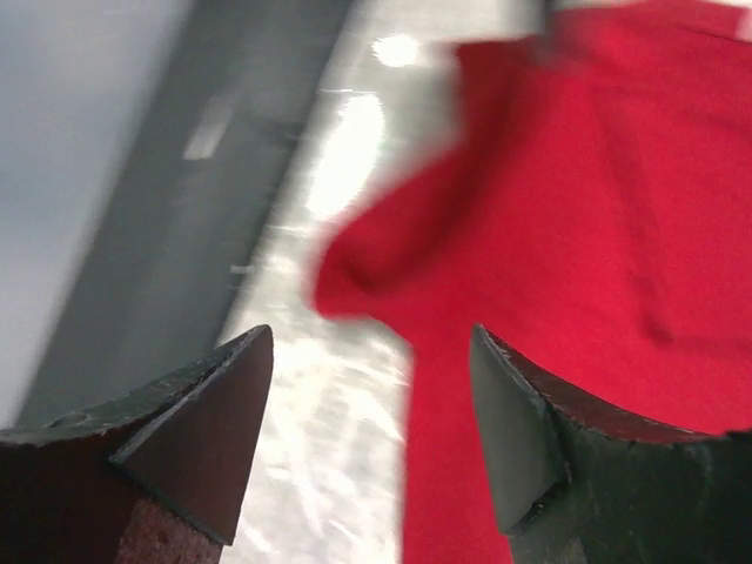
Query: sideways move needed to align with the red shirt @ (x=564, y=235)? (in centimeters) Round it.
Result: right by 13cm
Query: distance camera the red shirt @ (x=564, y=235)
(in centimeters) Round it.
Result: roughly 32cm
